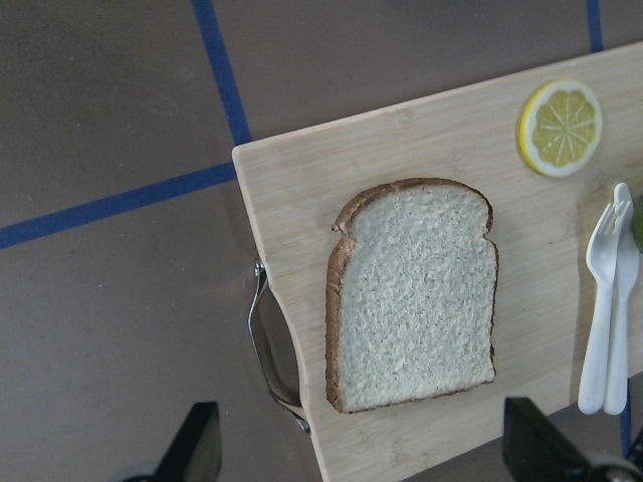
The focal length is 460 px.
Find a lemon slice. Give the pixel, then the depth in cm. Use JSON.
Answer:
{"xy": [560, 127], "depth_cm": 28.7}

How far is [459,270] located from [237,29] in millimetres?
181

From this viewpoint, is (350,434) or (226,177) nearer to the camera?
(226,177)

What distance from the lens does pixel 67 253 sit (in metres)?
0.235

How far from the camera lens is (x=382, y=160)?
0.262 metres

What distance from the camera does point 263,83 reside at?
24.4 cm

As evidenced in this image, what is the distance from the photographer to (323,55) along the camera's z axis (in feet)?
0.817

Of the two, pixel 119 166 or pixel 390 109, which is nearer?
pixel 119 166

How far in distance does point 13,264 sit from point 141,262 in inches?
2.34

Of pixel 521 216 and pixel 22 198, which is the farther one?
pixel 521 216

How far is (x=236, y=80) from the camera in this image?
0.787 feet

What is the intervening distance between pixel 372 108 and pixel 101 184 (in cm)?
14.9

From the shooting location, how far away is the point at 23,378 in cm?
24.1

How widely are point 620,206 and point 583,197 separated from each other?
0.024 metres

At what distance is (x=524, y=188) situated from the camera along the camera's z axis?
293 millimetres

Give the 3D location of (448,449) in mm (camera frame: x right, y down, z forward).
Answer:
(83, 145, 319)

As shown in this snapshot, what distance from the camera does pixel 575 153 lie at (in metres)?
0.294

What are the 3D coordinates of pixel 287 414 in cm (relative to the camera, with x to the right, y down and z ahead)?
(-2.5, 11.0, 28.9)
